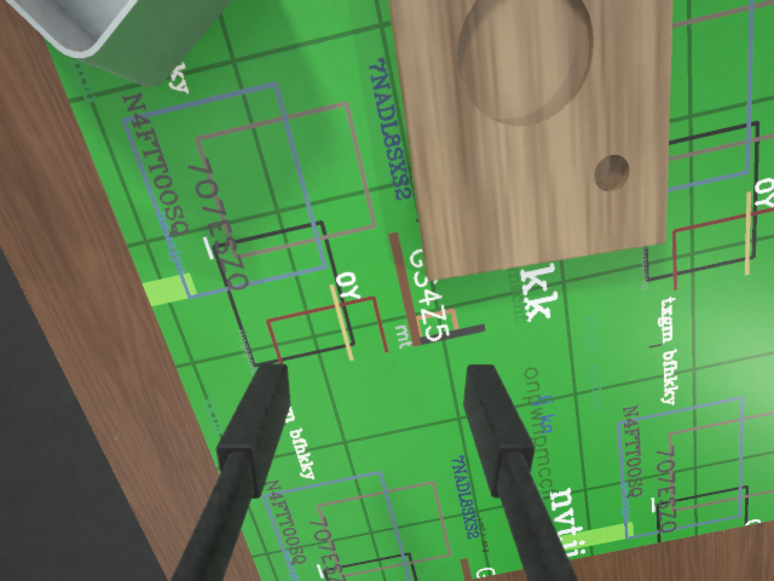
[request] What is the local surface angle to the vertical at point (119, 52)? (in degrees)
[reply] 0
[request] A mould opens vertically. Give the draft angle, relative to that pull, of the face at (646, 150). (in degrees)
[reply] 90
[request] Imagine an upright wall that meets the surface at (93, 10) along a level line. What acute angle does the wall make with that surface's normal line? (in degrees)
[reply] 0
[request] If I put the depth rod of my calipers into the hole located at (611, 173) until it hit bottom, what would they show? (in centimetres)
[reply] 0.4
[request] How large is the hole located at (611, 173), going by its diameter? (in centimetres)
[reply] 1.3
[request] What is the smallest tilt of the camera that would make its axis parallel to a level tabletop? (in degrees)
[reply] 74
